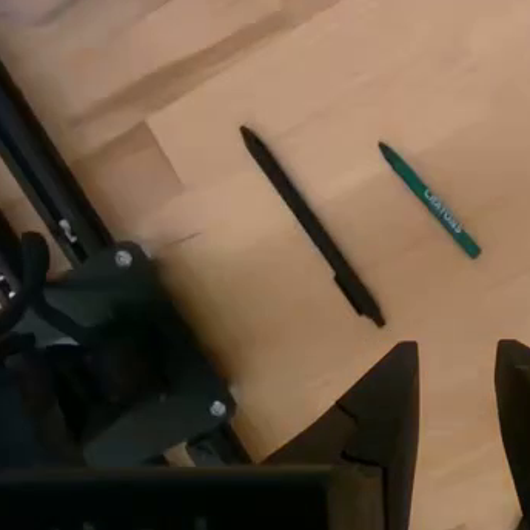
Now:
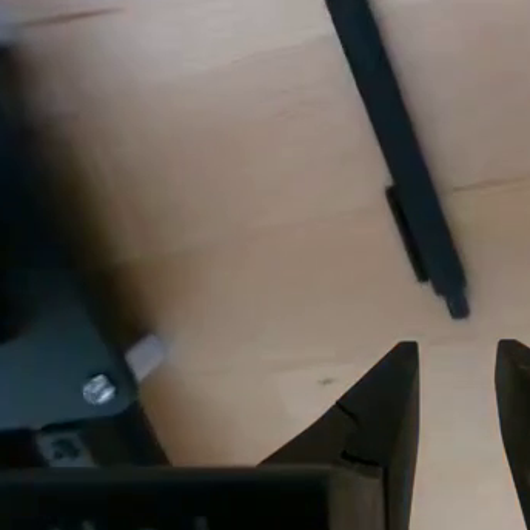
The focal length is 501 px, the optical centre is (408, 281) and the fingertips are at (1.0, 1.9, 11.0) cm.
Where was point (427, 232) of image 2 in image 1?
[356, 290]
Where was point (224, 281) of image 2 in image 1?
[266, 343]
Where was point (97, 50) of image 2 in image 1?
[194, 251]
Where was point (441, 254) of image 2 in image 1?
[366, 299]
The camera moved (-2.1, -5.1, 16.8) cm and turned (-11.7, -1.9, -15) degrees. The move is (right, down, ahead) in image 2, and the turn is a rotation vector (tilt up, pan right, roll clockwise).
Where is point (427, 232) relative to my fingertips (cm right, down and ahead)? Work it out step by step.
Match in image 1: (356, 290)
Lens distortion: small
Without the rotation = (356, 290) rotated by (11.7, 1.9, 15) degrees = (385, 176)
Shift in y = 176 - 232 = -56 px
Pixels from centre = 176 - 281 = -105 px
Depth = (focal length * move down - pixels from centre * move ahead) / shift = (501 * (-5.1) - (-105) * 16.8) / (-56) = (-2555.1 - (-1764)) / (-56) = -791.1 / (-56) = 14.1 cm
Right of the camera = (x - centre x) * depth / focal length = (427 - 408) * 14.1 / 501 = 0.5 cm
Down from the camera = (y - centre y) * depth / focal length = (232 - 281) * 14.1 / 501 = -1.4 cm
Offset = (right, down, depth) - fingertips = (0.5, -1.4, 14.1) - (1.0, 1.9, 11.0) = (-0.5, -3.3, 3.1) cm
Between the fingers? no
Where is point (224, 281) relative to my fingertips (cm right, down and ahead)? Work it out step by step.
Match in image 1: (266, 343)
Lens distortion: small
Without the rotation = (266, 343) rotated by (11.7, 1.9, 15) degrees = (285, 205)
Shift in y = 205 - 281 = -76 px
Pixels from centre = 205 - 281 = -76 px
Depth = (focal length * move down - pixels from centre * move ahead) / shift = (501 * (-5.1) - (-76) * 16.8) / (-76) = (-2555.1 - (-1276.8)) / (-76) = -1278.3 / (-76) = 16.8 cm
Right of the camera = (x - centre x) * depth / focal length = (224 - 408) * 16.8 / 501 = -6.2 cm
Down from the camera = (y - centre y) * depth / focal length = (281 - 281) * 16.8 / 501 = 0.0 cm
Offset = (right, down, depth) - fingertips = (-6.2, 0.0, 16.8) - (1.0, 1.9, 11.0) = (-7.2, -1.9, 5.8) cm
Between the fingers? no
